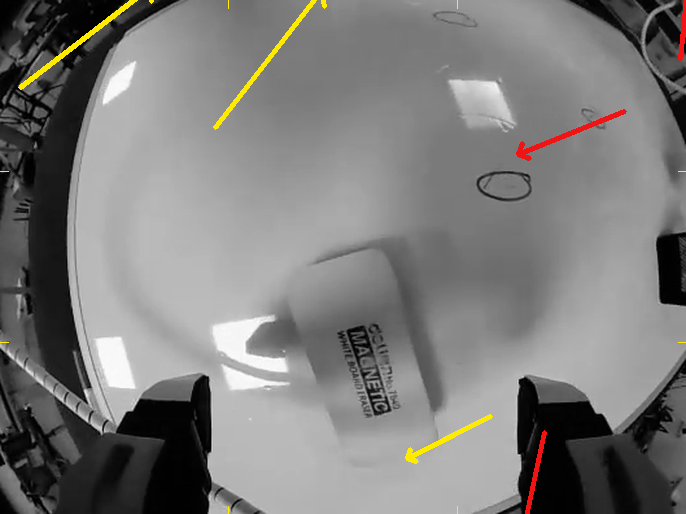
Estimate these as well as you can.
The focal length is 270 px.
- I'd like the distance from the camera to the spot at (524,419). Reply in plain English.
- That's 6.6 cm.
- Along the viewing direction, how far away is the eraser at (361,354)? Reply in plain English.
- Roughly 11.5 cm from the viewpoint.
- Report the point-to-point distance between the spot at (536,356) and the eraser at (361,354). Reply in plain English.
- approx 12.2 cm
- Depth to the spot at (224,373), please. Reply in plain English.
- Looks like 14.4 cm.
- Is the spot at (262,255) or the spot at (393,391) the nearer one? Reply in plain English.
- It looks like the spot at (393,391) is nearer.
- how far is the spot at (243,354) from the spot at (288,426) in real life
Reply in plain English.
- About 5.1 cm.
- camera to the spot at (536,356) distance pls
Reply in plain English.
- Approximately 13.7 cm.
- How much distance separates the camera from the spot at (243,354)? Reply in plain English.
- 14.4 cm from the camera.
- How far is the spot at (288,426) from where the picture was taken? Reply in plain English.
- The depth is 14.0 cm.
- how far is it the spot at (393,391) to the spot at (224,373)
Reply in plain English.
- 10.0 cm or so.
